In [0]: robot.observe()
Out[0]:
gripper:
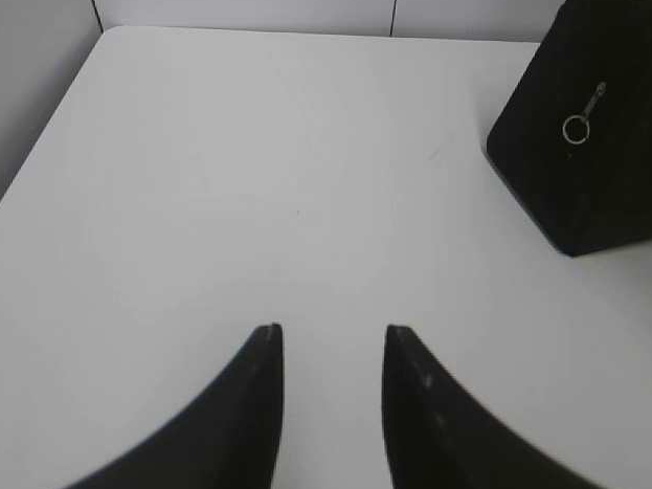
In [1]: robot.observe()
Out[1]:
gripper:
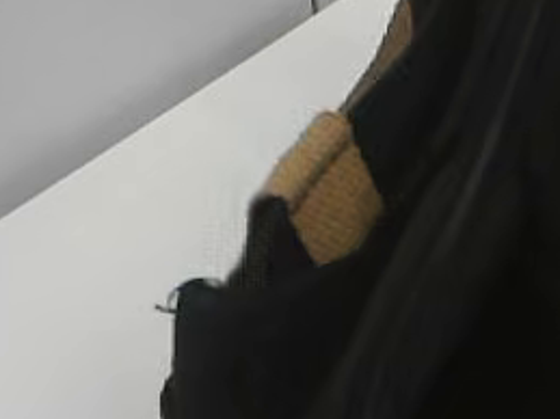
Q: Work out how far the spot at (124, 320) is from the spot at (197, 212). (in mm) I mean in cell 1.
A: 60 mm
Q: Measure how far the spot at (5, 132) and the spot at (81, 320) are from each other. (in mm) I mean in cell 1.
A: 95 mm
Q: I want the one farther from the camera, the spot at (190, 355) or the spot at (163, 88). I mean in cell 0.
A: the spot at (163, 88)
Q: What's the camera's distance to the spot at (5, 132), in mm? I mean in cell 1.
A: 457 mm
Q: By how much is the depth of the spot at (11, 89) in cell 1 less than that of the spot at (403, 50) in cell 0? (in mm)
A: 171 mm
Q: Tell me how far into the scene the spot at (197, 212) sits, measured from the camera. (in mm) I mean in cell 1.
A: 445 mm
